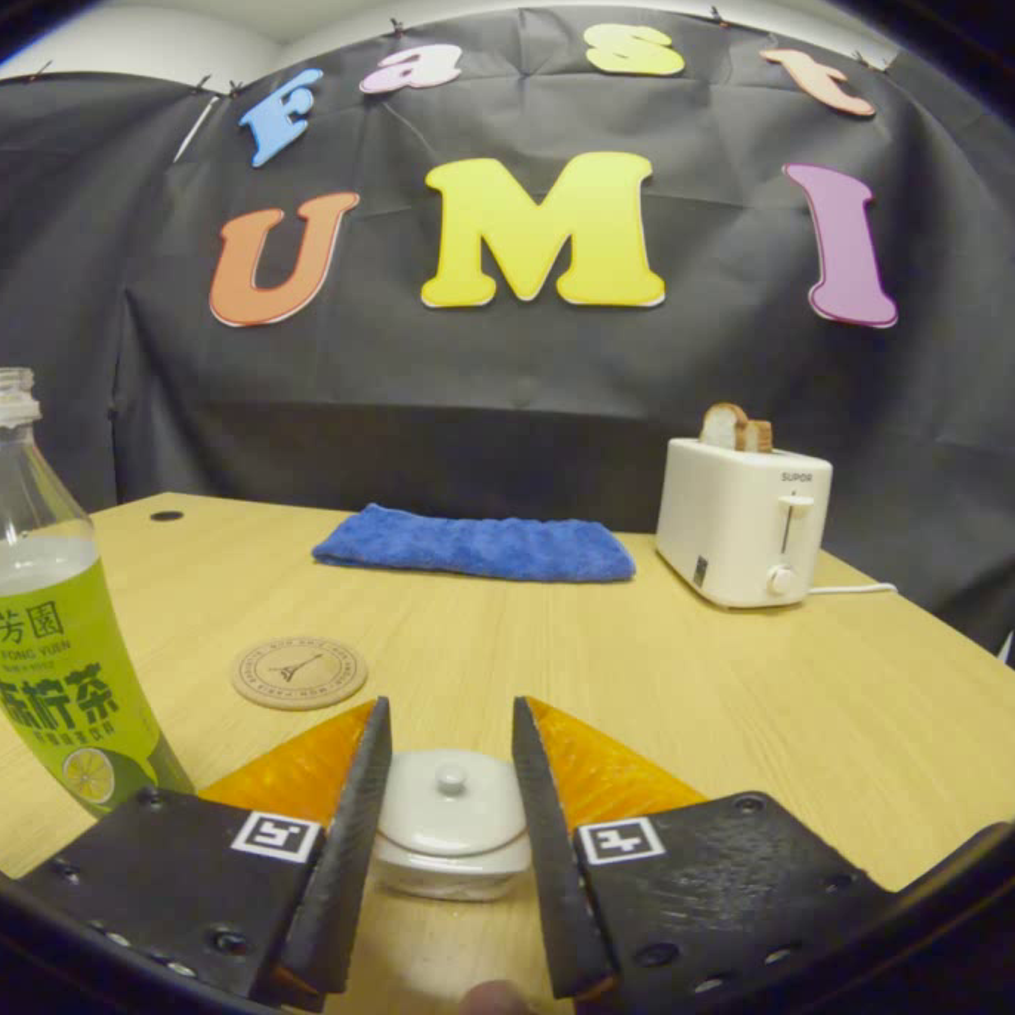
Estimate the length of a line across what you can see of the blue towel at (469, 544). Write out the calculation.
Actual size ≈ 34.4 cm
Edges: (332, 533), (631, 557)
Size in the image = √((631 − 332)² + (557 − 533)²) = 300 px
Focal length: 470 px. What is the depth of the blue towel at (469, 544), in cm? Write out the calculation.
Distance = focal length × actual size ÷ size in the image = 470 × 34.4 ÷ 300 = 53.9 cm
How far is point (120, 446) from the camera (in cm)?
79.5
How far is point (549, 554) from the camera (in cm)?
49.8
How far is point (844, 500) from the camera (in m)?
0.51
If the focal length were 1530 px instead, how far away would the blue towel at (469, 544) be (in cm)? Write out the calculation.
Distance = focal length × actual size ÷ size in the image = 1530 × 34.4 ÷ 300 = 175.4 cm
